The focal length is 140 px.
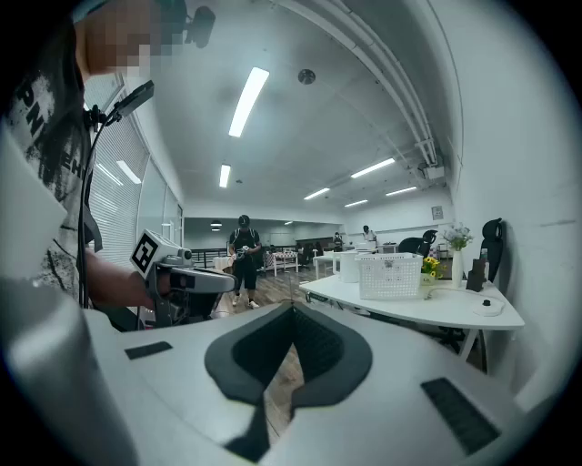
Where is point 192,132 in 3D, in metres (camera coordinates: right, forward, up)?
(-2.305, 2.296, 2.353)

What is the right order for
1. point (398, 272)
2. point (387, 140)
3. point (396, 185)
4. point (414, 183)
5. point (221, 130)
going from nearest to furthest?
point (398, 272), point (221, 130), point (387, 140), point (414, 183), point (396, 185)

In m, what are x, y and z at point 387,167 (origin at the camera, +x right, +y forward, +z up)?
(3.336, 3.993, 2.395)

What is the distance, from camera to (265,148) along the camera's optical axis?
3.396 m

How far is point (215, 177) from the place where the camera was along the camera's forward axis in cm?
443.2

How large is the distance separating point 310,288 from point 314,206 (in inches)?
231.66

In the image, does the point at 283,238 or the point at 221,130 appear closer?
the point at 221,130

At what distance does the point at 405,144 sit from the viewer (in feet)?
9.134

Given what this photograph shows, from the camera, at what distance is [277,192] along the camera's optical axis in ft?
19.112

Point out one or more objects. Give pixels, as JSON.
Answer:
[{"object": "person", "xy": [243, 259]}]

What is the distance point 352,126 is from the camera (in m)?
2.609

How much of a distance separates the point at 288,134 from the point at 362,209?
204.72 inches

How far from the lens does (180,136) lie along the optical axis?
7.528 ft

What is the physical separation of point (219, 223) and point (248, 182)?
2098mm

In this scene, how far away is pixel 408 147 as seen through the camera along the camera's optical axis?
2.838 metres

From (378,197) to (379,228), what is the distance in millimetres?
1542

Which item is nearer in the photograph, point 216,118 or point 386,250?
point 216,118

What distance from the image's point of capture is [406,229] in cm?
516.0
